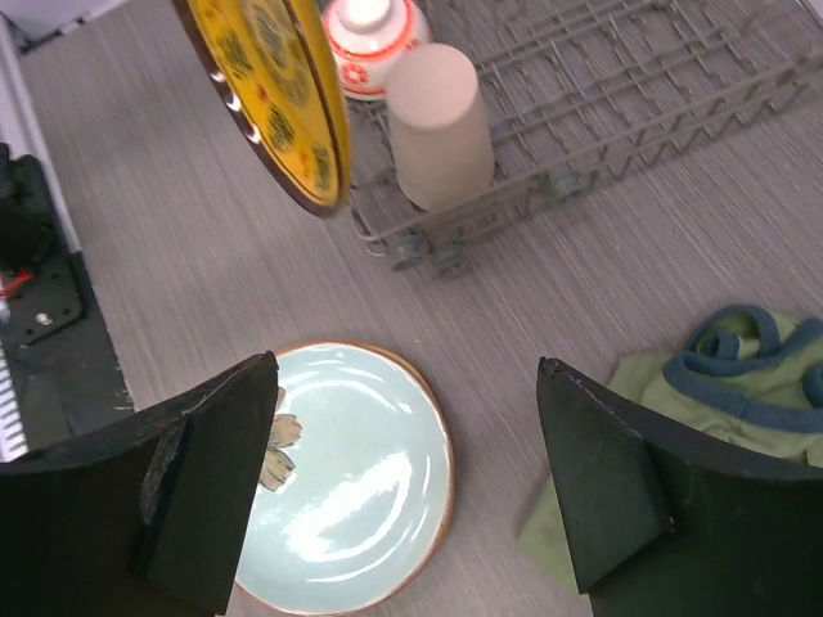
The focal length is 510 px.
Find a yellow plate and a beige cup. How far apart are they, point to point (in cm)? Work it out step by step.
Yellow plate: at (264, 52), depth ≈ 22.4 cm
Beige cup: at (439, 125), depth ≈ 31.9 cm
Difference across the image ≈ 8.3 cm
Depth difference = 31.9 − 22.4 = 9.5 cm
Total distance = √(difference across the image² + depth difference²) = √(8.3² + 9.5²) = 12.6 cm
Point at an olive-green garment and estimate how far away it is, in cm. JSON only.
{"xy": [743, 379], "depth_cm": 35.2}
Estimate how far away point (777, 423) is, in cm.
32.4
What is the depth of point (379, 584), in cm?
35.2
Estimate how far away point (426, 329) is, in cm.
42.6
